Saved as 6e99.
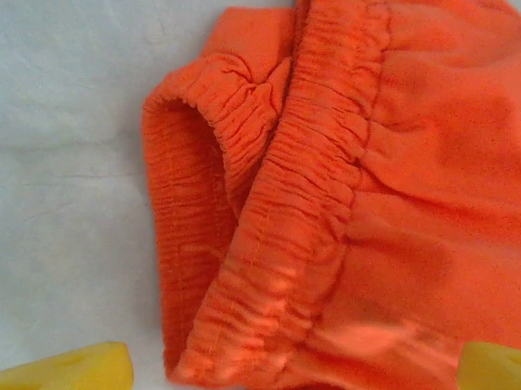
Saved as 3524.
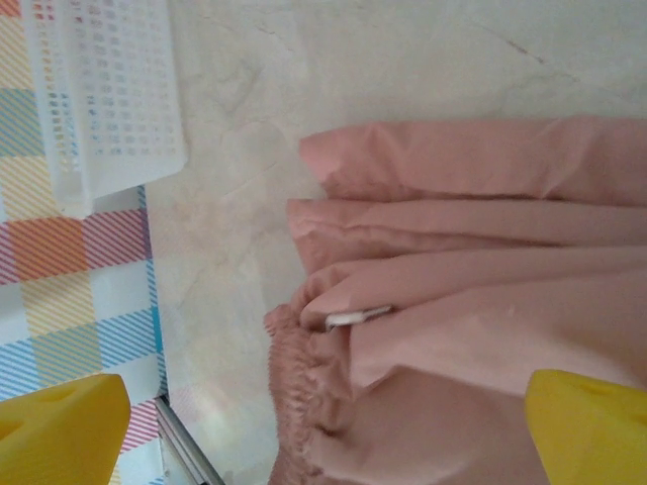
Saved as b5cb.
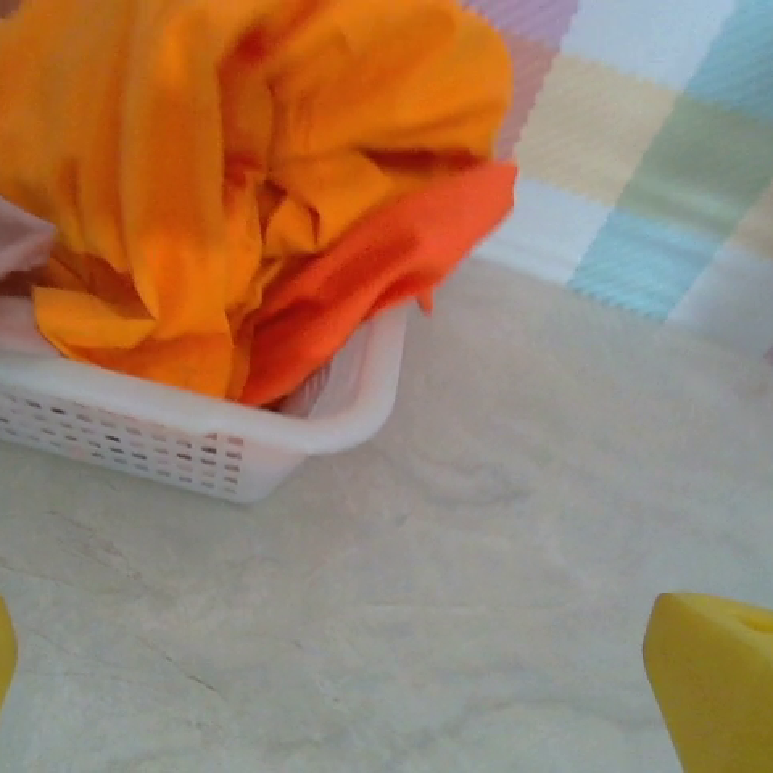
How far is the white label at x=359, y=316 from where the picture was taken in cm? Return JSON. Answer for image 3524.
{"estimate_cm": 18.8}
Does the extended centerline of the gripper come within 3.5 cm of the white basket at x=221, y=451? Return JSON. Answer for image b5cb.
{"estimate": false}
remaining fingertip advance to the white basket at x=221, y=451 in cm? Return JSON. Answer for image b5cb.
{"estimate_cm": 15.1}
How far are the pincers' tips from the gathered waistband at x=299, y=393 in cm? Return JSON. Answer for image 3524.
{"estimate_cm": 14.4}
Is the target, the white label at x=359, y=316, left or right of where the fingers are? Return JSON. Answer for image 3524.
{"estimate": "right"}
